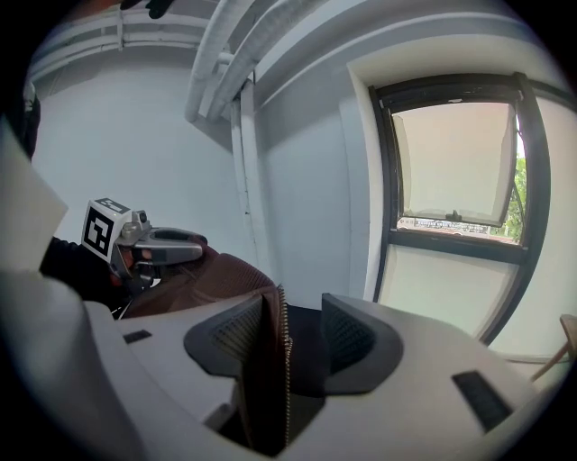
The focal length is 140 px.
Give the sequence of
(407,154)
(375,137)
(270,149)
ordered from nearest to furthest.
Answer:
1. (375,137)
2. (407,154)
3. (270,149)

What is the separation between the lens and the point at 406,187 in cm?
73.9

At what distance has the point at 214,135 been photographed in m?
1.017

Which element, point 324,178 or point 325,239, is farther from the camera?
point 325,239

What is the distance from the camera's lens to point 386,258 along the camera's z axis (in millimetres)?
754

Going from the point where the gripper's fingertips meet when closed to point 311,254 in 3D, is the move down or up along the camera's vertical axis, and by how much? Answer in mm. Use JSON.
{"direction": "down", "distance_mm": 115}

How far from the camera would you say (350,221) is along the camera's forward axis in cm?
63.2

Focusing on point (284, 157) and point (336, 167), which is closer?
point (336, 167)

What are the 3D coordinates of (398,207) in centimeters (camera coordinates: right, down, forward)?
(63.1, -12.8, 66.8)

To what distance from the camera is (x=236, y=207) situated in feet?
4.156

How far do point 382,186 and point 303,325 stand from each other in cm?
94.3

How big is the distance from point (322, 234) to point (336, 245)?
10.8cm

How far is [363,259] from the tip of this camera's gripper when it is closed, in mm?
630

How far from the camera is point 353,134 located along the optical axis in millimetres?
487

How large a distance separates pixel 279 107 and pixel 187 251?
106.5cm

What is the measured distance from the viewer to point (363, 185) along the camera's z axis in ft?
1.729

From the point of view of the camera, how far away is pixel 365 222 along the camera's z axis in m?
0.565

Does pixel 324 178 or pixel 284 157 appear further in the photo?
pixel 284 157

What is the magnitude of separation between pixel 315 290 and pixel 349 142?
0.961 metres

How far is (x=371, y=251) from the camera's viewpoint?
61.0 cm

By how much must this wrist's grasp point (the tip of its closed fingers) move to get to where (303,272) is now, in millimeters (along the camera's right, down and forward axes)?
(105, 277, 911)

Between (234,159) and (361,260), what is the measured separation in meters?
1.074

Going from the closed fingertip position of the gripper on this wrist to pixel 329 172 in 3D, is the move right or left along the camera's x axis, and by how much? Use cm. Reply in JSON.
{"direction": "right", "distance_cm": 20.3}

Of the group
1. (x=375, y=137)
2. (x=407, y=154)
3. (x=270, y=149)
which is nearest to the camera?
(x=375, y=137)

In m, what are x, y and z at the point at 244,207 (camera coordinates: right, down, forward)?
(-0.342, -0.164, 0.979)

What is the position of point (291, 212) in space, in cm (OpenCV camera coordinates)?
(0.7, -11.6, 94.4)

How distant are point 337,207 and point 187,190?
1.156 meters
